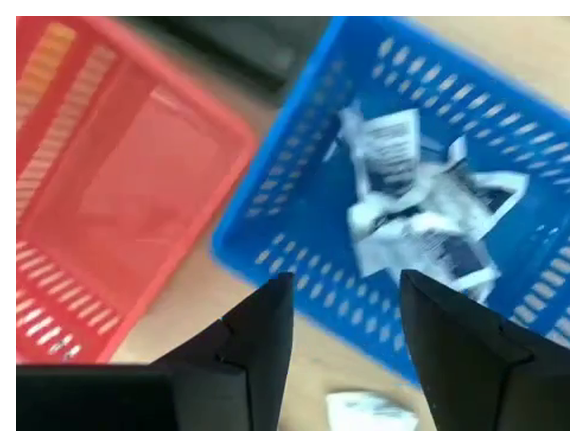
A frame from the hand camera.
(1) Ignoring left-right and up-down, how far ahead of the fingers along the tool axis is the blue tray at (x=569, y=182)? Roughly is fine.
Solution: 0.07 meters
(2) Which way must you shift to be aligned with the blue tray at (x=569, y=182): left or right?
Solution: right
